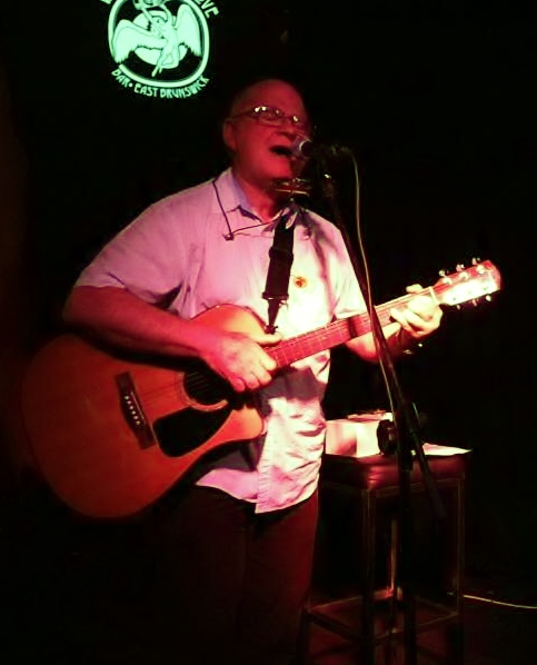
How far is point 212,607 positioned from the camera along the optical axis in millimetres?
1706

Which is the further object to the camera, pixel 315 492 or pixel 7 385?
pixel 7 385

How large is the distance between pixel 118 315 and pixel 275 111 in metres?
0.75

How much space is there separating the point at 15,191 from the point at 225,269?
3.65 feet

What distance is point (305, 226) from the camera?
201cm

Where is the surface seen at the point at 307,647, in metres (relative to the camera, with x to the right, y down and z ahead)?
(0.15, 1.20, 2.43)

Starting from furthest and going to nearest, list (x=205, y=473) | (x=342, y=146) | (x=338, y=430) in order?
(x=338, y=430) > (x=205, y=473) > (x=342, y=146)

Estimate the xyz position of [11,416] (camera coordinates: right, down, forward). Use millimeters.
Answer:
(-979, 320, 2422)

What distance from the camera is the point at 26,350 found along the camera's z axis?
2463 mm

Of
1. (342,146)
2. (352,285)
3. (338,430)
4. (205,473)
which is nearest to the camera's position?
(342,146)

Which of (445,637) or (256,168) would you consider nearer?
(256,168)

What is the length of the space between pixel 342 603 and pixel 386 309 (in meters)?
1.31

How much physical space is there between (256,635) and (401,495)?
0.77 meters

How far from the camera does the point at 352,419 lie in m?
2.58

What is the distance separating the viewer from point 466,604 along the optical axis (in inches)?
126

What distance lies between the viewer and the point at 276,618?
1.83 m

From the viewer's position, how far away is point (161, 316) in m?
1.75

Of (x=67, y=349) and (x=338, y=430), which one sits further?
(x=338, y=430)

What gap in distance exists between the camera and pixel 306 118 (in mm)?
1921

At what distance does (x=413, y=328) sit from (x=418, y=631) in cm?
115

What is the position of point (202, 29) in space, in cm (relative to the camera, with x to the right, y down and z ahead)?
(-29, -133, 279)

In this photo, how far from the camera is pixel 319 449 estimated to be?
6.14 feet

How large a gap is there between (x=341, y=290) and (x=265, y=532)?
2.56 feet
